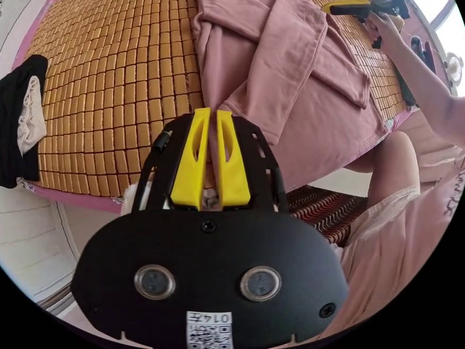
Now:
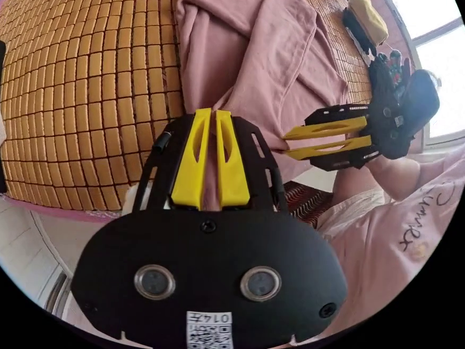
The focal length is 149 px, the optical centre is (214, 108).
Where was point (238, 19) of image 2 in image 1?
[248, 28]
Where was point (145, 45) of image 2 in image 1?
[170, 58]
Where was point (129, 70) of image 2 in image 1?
[158, 77]
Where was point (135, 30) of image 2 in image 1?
[162, 46]
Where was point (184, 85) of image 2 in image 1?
[203, 87]
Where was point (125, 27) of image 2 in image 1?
[153, 45]
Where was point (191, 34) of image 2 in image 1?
[207, 45]
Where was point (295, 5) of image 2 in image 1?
[303, 8]
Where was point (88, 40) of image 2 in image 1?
[124, 56]
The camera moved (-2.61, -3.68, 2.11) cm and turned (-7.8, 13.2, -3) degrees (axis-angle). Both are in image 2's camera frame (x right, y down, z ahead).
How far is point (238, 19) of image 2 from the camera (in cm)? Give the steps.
Match in image 1: (248, 28)
Lens distortion: too large to triangulate
Depth by eye ≈ 23.7 cm
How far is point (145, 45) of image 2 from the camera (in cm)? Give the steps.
Match in image 1: (170, 58)
Lens distortion: too large to triangulate
Depth by eye ≈ 19.5 cm
